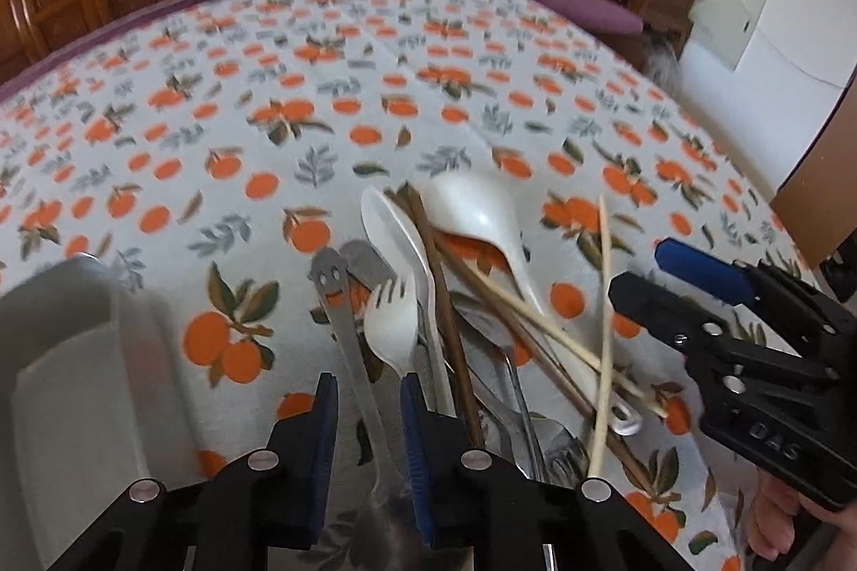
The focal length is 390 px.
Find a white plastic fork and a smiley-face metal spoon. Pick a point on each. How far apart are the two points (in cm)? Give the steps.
White plastic fork: at (391, 320), depth ~ 16.4 cm
Smiley-face metal spoon: at (346, 313), depth ~ 18.3 cm
Difference across the image ~ 2.0 cm
Depth difference = 18.3 - 16.4 = 1.9 cm
Total distance = sqrt(difference across the image**2 + depth difference**2) = sqrt(2.0**2 + 1.9**2) = 2.8 cm
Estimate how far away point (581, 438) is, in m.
0.151
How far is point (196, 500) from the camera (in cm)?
7.1
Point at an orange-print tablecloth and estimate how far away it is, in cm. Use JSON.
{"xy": [243, 77], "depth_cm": 29.3}
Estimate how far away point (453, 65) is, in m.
0.302
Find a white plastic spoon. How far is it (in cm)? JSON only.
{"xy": [397, 230], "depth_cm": 18.4}
